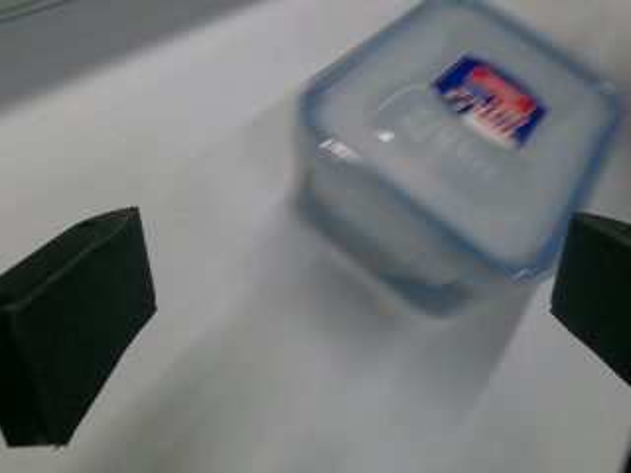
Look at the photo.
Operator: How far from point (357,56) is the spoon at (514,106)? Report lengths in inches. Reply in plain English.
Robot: I can't spot any spoon.
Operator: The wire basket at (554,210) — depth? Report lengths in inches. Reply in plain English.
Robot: There isn't a wire basket in this view.
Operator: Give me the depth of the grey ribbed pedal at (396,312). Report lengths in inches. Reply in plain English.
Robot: I can't see the grey ribbed pedal here.
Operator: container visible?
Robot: Yep.
